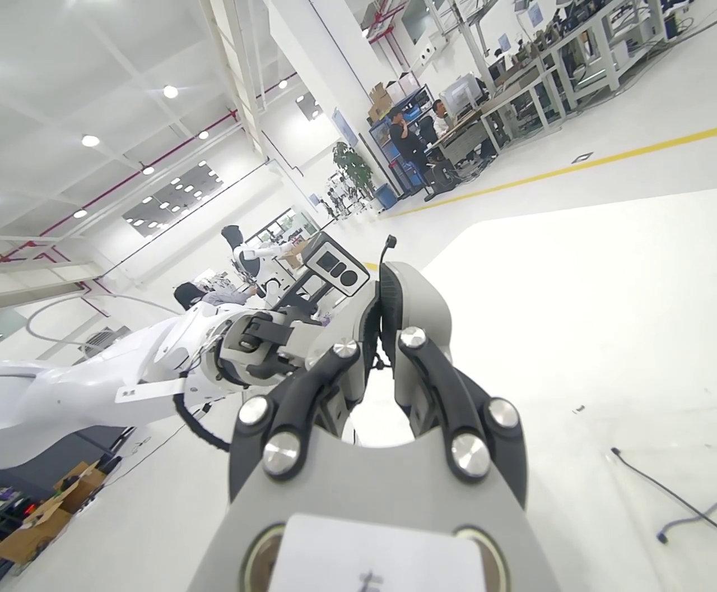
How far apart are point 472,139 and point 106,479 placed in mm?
6720

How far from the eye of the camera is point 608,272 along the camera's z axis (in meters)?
0.34

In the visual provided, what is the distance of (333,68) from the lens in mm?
3934

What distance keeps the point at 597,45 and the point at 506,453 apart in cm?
420.8

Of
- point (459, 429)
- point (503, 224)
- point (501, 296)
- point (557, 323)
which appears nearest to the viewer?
point (459, 429)

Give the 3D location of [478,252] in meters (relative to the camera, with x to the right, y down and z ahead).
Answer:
(0.235, -0.058, 0.593)

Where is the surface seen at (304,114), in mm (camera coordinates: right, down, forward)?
(-1859, -3988, 6119)

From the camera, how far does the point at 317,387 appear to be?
0.242 ft

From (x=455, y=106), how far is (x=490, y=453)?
447.7cm

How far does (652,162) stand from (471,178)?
86.11 inches

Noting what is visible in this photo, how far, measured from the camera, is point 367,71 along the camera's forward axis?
403.7 centimetres

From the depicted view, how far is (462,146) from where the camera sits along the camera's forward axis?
11.931 feet

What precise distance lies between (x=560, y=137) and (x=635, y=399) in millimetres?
3407

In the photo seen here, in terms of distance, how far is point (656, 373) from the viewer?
0.23m

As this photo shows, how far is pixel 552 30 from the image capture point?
2.88 meters

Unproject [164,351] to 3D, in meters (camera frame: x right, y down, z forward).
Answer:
(-0.227, 0.079, 0.263)

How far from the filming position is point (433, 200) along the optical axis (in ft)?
12.91

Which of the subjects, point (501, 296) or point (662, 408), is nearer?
point (662, 408)

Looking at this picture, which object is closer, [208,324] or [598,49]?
[208,324]

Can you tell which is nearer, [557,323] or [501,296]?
[557,323]

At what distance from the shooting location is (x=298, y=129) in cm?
620.2

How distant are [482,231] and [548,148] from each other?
2.85 meters

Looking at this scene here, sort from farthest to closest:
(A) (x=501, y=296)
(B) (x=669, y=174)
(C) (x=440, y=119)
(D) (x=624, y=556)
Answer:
(C) (x=440, y=119) > (B) (x=669, y=174) > (A) (x=501, y=296) > (D) (x=624, y=556)
